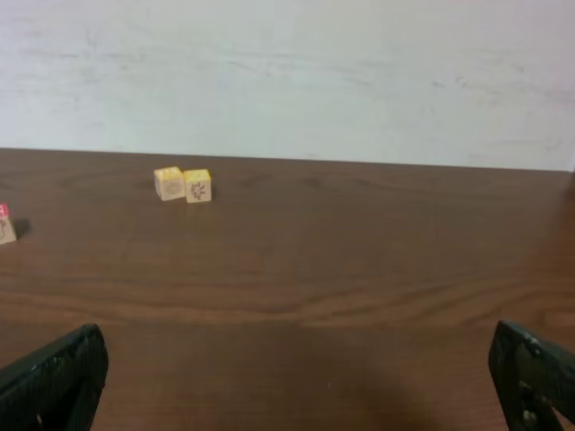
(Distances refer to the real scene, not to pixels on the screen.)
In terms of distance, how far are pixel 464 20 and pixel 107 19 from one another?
47.1cm

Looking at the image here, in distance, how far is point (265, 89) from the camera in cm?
55.0

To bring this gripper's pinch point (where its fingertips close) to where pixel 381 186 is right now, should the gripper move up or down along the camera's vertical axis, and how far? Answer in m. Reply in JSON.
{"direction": "up", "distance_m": 0.076}

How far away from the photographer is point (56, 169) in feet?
1.730

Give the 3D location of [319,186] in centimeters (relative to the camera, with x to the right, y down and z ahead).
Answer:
(4.3, -4.0, 53.1)

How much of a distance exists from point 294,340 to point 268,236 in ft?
0.467

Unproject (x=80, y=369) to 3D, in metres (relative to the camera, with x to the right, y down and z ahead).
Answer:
(-0.045, 0.034, 0.085)

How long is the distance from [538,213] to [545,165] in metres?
0.182

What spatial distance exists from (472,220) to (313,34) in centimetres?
31.8

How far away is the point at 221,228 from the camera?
431 millimetres

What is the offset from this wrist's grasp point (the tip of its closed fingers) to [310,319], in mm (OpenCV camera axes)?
(19, 52, 229)

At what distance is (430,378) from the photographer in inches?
10.99

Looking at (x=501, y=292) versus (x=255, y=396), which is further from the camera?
(x=501, y=292)

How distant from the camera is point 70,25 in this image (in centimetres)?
49.7

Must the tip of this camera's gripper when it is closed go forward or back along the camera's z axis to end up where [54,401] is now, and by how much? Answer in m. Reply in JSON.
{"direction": "back", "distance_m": 0.017}

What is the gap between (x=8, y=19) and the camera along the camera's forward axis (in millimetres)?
490

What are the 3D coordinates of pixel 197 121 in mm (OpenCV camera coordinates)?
(-132, -138, 569)

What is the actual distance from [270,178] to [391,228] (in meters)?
0.184

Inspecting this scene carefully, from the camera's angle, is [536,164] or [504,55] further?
[536,164]

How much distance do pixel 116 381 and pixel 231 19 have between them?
17.30 inches

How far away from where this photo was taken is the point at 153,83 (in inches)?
21.18

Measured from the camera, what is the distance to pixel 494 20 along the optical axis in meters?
0.520

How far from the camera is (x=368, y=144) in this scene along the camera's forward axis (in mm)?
600

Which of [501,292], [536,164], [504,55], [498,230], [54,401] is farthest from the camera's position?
[536,164]

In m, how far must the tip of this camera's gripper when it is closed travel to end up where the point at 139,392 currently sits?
0.212

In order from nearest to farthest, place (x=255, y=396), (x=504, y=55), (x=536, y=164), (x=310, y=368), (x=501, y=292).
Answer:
(x=255, y=396), (x=310, y=368), (x=501, y=292), (x=504, y=55), (x=536, y=164)

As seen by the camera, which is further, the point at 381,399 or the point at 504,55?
the point at 504,55
